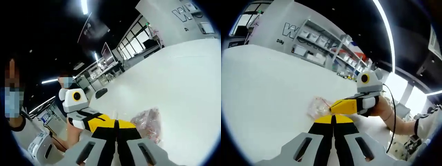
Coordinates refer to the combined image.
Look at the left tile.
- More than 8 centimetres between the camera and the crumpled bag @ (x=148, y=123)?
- Yes
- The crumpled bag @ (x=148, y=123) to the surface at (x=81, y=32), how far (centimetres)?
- 109.6 centimetres
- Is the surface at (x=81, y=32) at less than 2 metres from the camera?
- Yes
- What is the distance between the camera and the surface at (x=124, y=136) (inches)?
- 2.5 inches
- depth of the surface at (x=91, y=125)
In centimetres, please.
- 12.6 centimetres
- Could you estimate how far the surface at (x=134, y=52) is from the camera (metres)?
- 4.570 metres
